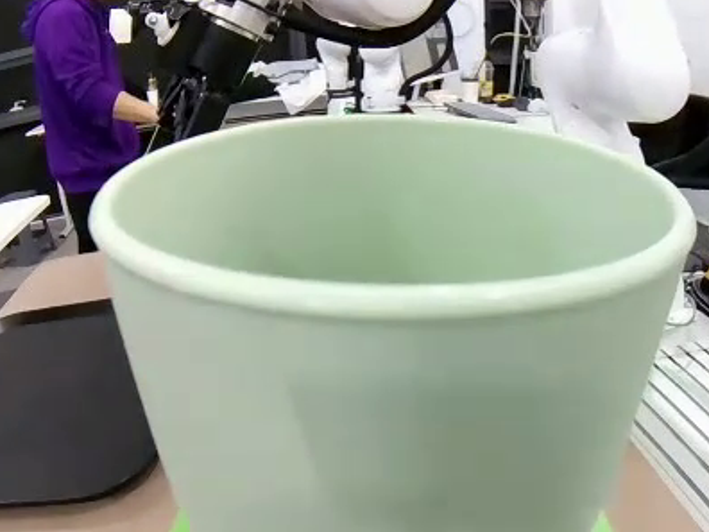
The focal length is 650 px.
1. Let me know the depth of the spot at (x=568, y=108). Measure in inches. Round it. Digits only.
31
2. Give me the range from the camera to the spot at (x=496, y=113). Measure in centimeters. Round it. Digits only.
231
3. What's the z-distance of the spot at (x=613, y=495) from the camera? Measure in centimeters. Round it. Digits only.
36
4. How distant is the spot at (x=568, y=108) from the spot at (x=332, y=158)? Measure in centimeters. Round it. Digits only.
73
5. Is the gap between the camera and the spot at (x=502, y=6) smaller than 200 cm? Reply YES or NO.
NO
